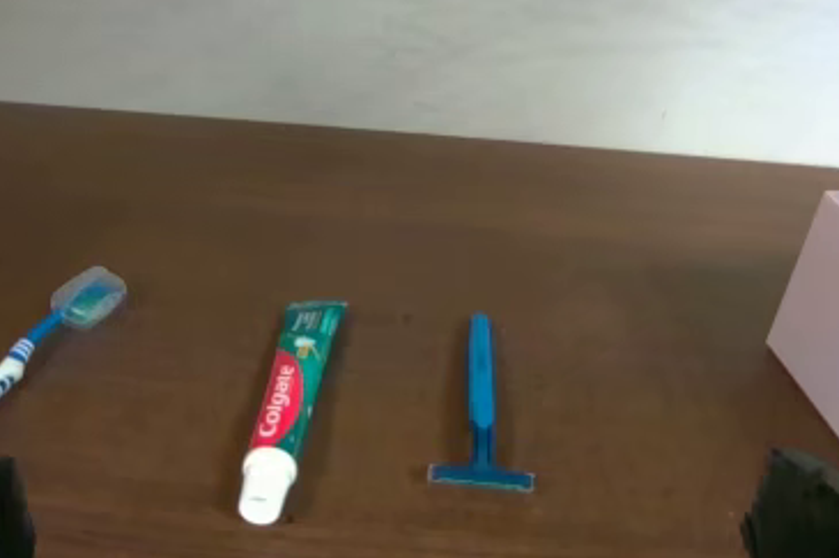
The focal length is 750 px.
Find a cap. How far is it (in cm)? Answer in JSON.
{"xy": [270, 469], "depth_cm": 28.6}
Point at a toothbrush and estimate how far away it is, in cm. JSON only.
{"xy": [90, 295], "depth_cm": 39.1}
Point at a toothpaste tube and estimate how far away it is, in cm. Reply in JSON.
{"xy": [311, 320], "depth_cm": 37.8}
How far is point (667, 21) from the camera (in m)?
0.563
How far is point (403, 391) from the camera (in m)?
0.357
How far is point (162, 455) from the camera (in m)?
0.315
